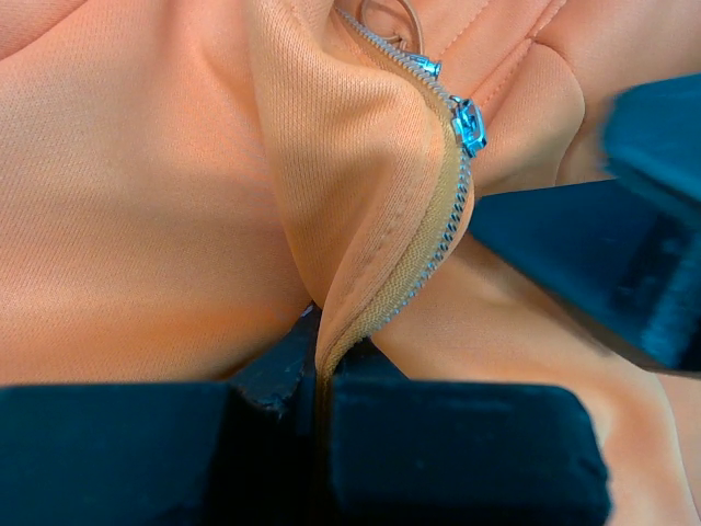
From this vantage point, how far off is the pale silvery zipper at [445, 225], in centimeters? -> 9.5
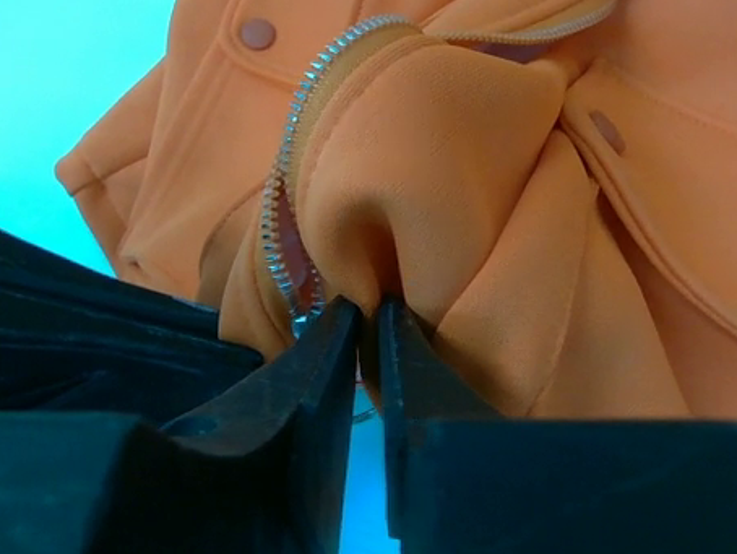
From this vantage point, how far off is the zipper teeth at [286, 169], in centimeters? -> 14.4
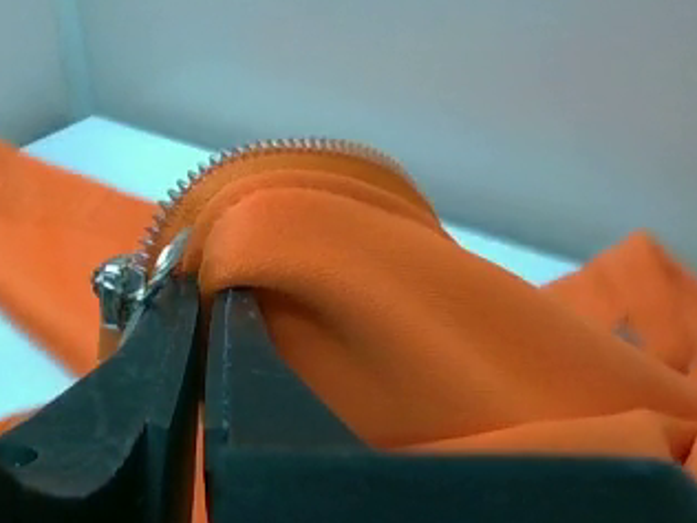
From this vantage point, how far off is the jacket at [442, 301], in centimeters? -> 15.2
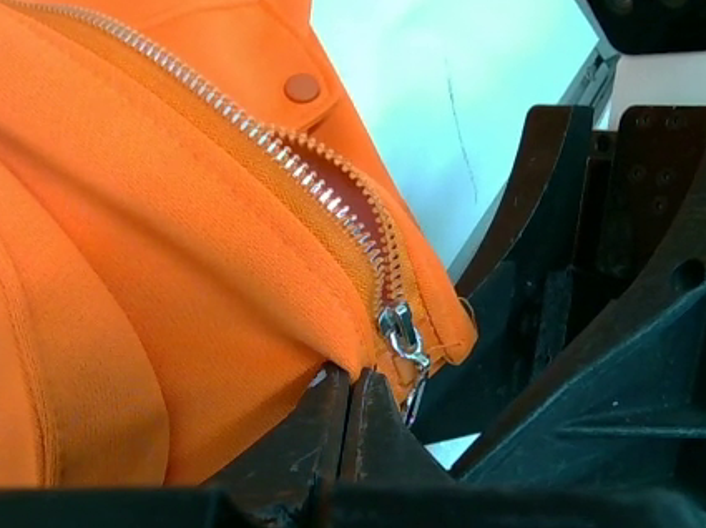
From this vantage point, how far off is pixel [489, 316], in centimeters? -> 18.9
